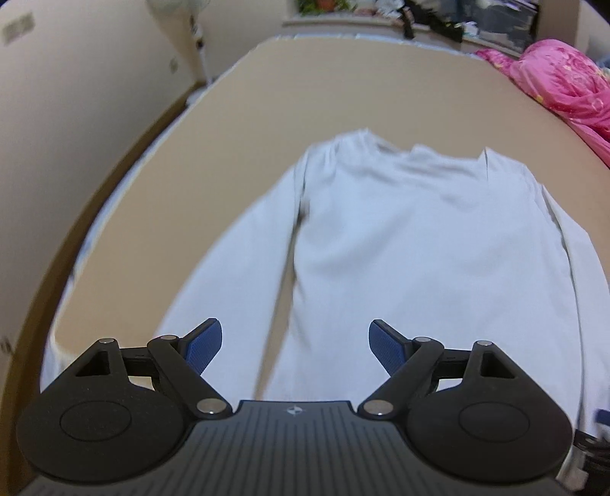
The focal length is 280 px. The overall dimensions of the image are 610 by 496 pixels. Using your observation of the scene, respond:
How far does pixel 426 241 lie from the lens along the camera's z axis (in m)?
0.321

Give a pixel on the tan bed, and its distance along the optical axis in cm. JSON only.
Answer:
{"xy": [343, 84], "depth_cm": 62.9}

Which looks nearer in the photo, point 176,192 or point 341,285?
point 341,285

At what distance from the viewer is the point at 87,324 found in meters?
0.306

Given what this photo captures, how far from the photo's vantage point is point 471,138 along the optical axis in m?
0.462

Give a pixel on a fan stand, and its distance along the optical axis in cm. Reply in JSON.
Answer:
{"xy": [200, 45], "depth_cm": 156.6}

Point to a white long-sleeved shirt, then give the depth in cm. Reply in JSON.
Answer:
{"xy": [400, 236], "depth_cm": 32.7}

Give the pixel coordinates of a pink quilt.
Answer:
(564, 84)

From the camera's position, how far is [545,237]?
12.19 inches

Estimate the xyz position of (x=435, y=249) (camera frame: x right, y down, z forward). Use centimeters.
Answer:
(15.2, -1.9, 31.3)

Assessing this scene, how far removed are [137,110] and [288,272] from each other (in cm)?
188.2

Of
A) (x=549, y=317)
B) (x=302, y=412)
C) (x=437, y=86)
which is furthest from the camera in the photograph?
(x=437, y=86)

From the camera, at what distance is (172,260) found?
0.343 m

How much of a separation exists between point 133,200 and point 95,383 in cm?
46.0

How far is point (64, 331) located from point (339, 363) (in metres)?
0.383

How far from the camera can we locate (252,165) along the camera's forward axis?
43.6 centimetres

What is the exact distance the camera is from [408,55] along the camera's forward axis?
0.861 meters

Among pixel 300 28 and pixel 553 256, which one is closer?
pixel 553 256

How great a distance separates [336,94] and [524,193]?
0.462 metres

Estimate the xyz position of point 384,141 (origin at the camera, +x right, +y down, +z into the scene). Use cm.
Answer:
(12.9, -20.5, 43.1)

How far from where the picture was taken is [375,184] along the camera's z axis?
37.4cm
